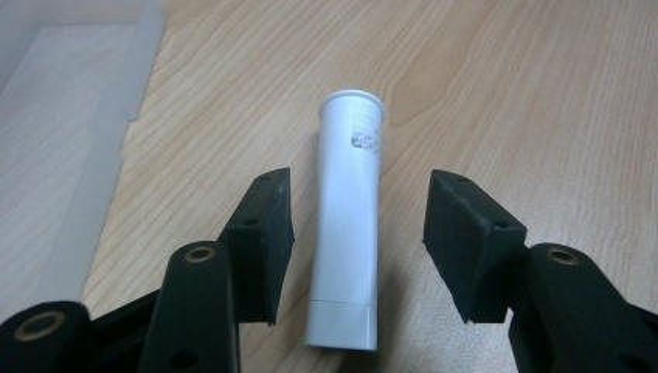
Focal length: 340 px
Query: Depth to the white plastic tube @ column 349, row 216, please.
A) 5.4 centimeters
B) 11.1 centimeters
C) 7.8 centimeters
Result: B)
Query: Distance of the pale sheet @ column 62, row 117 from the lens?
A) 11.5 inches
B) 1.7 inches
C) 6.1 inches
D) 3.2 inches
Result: C)
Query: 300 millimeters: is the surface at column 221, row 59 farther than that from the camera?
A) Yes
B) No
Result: B)
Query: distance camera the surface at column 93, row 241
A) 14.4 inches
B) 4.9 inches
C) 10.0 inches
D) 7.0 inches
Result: B)
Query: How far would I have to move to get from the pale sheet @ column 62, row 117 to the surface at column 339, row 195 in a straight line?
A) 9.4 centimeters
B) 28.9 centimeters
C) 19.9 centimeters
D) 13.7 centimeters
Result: D)
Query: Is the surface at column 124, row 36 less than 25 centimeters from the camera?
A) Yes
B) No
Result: A)
